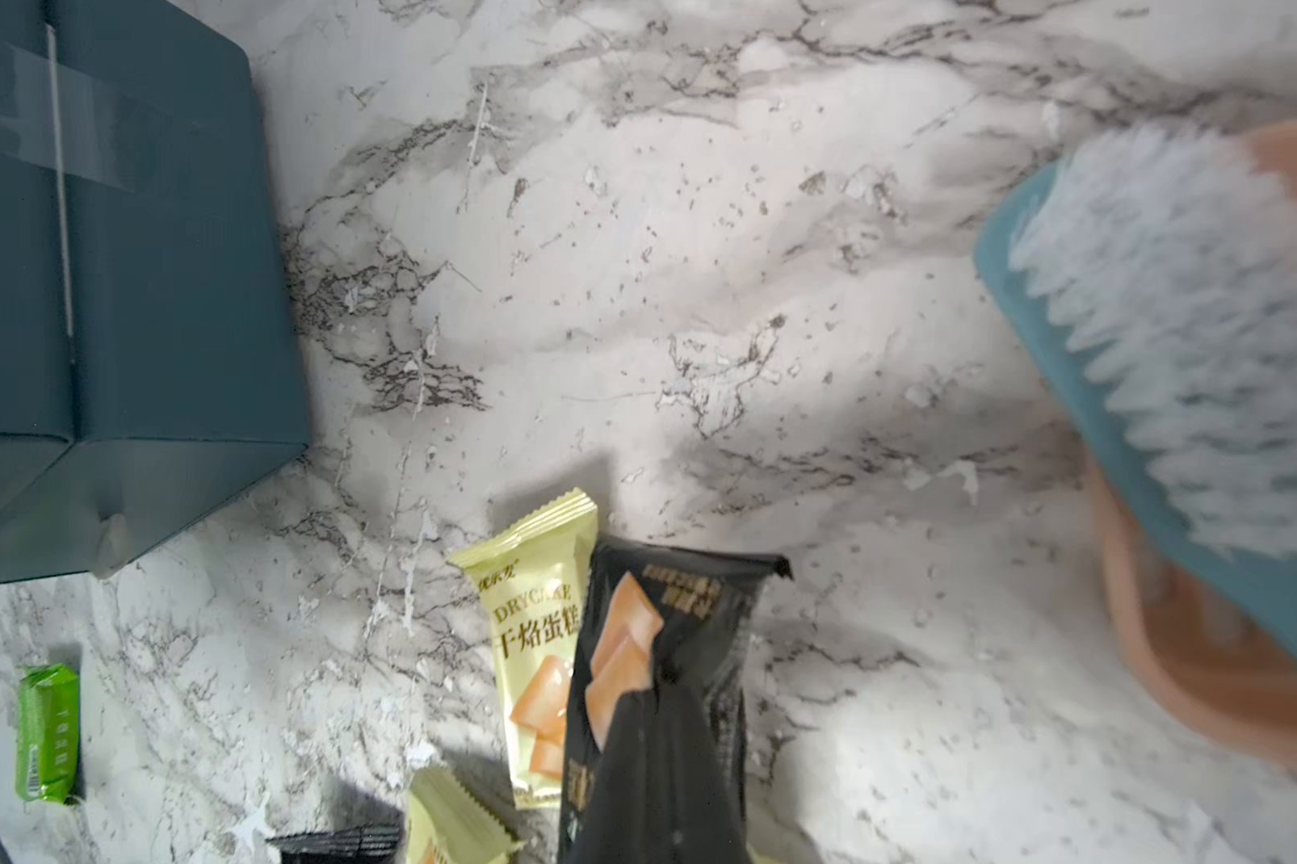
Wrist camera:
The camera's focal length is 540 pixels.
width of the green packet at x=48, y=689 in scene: 3.7 centimeters
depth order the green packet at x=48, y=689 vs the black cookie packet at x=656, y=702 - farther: The green packet
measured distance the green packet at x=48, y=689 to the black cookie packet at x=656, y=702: 44.1 centimeters
